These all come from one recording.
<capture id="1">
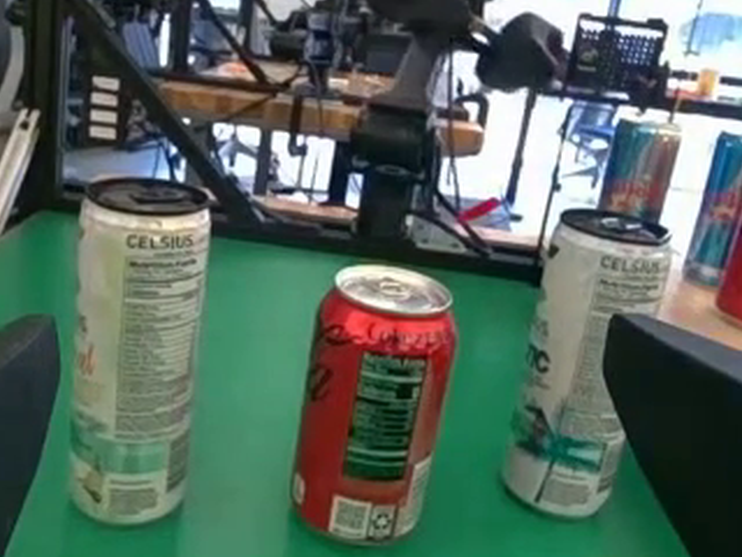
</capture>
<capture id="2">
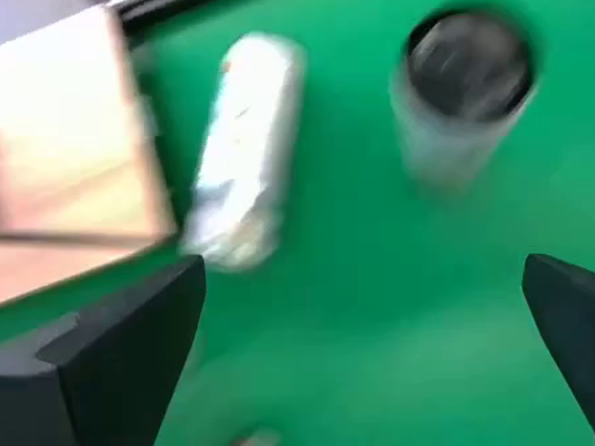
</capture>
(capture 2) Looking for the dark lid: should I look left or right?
right
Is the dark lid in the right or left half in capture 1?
left
